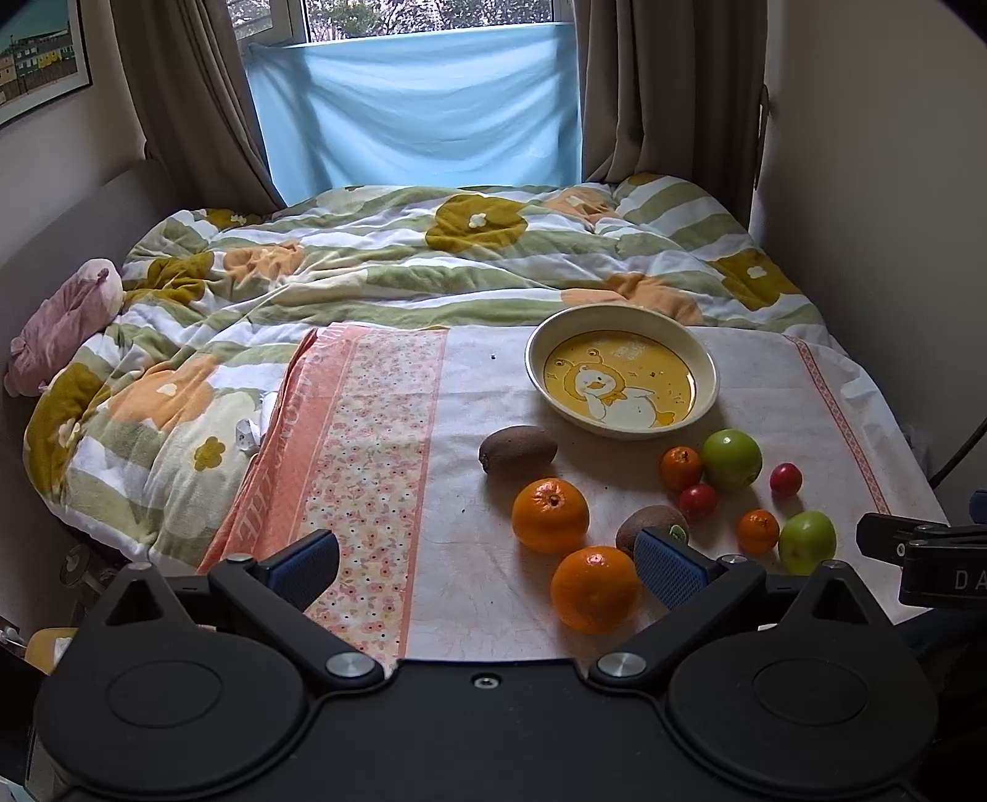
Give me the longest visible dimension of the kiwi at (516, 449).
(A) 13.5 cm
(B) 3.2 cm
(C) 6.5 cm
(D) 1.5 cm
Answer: (C) 6.5 cm
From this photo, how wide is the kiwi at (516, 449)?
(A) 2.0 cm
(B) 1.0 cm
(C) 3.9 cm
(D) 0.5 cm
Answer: (C) 3.9 cm
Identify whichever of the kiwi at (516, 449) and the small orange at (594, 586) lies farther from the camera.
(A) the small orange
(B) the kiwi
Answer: (B) the kiwi
